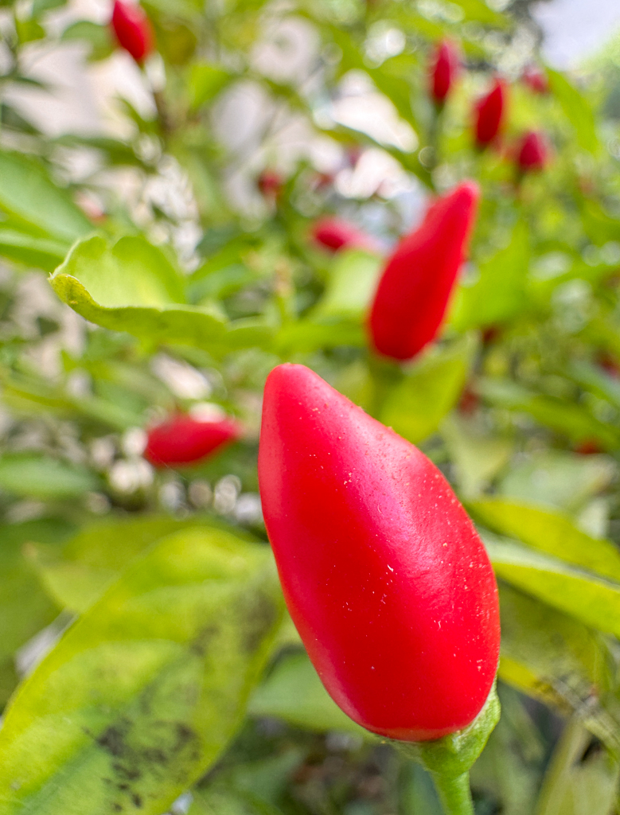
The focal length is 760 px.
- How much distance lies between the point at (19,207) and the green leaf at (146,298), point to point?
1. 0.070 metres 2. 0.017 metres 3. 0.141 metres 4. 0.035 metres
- 4.
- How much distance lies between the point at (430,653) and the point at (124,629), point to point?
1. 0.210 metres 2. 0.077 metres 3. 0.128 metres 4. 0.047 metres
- 4.
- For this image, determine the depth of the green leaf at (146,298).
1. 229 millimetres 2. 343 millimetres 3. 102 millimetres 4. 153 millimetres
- 3.
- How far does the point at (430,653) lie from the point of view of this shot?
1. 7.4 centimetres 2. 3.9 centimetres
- 1.
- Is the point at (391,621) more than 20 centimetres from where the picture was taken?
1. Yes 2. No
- 2.
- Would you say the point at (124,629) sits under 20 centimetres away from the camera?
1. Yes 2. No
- 1.
